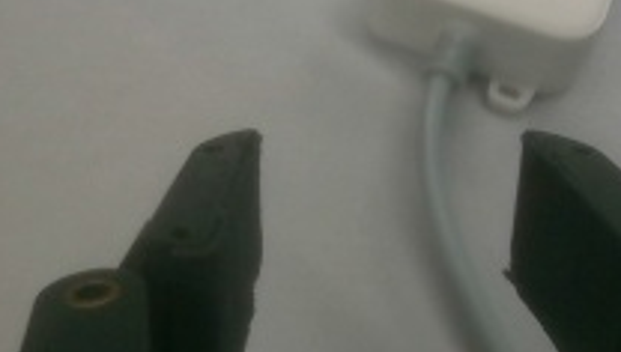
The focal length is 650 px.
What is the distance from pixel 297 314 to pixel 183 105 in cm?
7.4

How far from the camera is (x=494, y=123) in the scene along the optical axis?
19.1 centimetres

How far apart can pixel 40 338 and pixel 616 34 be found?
0.20m

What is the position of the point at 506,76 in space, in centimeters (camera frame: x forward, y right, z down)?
(18.8, 5.8, -3.0)

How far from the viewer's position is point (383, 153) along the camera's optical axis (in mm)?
189

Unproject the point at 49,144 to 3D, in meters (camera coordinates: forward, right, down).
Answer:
(0.195, -0.078, -0.010)

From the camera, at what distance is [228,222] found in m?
0.08

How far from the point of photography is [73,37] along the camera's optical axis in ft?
0.70

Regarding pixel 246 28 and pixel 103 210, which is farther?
pixel 246 28

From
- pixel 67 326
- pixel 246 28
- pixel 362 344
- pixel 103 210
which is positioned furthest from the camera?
pixel 246 28

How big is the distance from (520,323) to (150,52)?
0.453 feet

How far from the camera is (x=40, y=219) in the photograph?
7.22 inches

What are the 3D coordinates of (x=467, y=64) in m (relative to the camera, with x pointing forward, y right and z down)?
(0.184, 0.045, -0.032)

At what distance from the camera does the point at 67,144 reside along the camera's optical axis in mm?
195

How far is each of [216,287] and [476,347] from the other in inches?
4.22

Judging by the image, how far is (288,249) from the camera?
176mm

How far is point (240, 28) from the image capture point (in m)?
0.21

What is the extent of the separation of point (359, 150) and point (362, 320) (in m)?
0.05

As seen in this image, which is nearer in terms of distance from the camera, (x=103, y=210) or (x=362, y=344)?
(x=362, y=344)

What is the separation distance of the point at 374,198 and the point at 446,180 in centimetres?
2.1

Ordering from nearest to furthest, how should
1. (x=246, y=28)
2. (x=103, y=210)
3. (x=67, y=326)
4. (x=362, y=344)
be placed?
1. (x=67, y=326)
2. (x=362, y=344)
3. (x=103, y=210)
4. (x=246, y=28)

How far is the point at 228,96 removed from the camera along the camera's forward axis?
0.657ft
